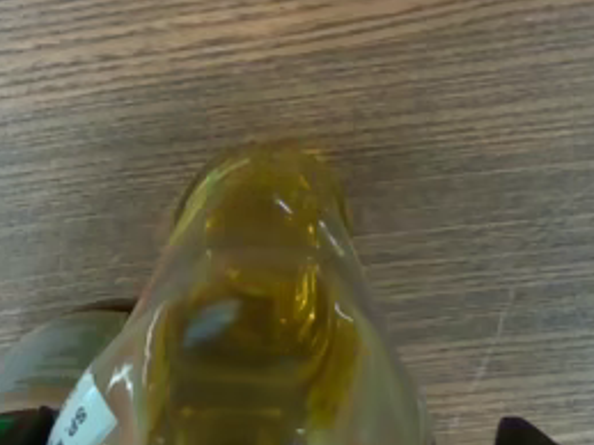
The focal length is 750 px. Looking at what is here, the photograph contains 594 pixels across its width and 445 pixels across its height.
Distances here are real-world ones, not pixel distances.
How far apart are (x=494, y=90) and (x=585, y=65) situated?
0.02 m

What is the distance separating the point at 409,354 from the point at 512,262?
0.125 feet

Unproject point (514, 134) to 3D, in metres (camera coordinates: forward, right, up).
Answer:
(0.196, 0.057, 0.023)

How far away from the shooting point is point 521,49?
191 millimetres

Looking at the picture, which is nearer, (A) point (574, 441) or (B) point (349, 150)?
(B) point (349, 150)

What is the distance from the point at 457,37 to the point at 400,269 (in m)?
0.06

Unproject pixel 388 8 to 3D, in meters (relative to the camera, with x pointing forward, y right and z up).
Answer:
(0.188, 0.023, 0.055)

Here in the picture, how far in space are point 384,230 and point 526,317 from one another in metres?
0.05

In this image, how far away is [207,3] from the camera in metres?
0.19

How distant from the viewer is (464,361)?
8.35 inches

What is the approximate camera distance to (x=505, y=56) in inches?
7.54

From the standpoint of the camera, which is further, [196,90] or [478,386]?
[478,386]

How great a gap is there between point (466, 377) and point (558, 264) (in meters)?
0.04

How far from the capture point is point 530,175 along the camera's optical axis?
199 millimetres

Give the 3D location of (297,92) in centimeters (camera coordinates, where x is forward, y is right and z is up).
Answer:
(19.3, 0.0, 3.4)

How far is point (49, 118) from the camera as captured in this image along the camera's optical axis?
0.19 meters

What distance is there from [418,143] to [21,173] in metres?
0.11

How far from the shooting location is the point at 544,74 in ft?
0.63

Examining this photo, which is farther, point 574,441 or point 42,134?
point 574,441

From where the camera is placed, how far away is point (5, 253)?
202mm

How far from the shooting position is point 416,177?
19.9 cm
